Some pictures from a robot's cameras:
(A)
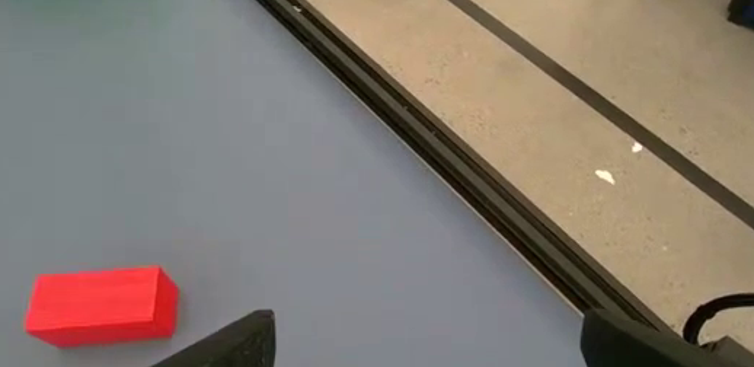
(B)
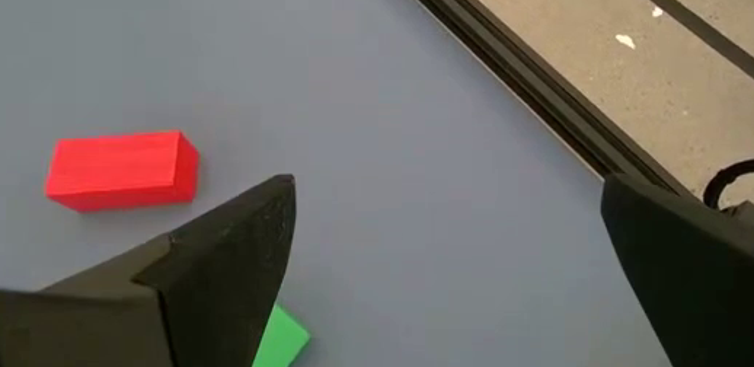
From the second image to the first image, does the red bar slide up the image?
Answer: no
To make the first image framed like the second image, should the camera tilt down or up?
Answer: down
